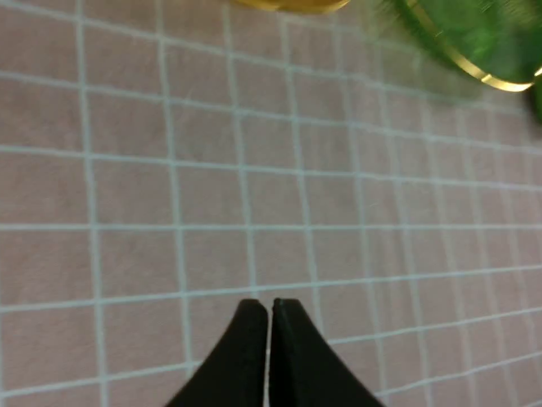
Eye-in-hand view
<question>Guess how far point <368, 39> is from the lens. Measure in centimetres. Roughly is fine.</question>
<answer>It's about 34 centimetres away.</answer>
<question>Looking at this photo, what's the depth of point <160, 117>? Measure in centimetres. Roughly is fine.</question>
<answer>26 centimetres, roughly.</answer>
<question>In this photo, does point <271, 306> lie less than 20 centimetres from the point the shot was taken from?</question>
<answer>no</answer>
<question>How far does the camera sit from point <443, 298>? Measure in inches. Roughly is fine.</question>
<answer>Point <443, 298> sits about 13 inches away.</answer>
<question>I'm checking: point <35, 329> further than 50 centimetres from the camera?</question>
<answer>no</answer>
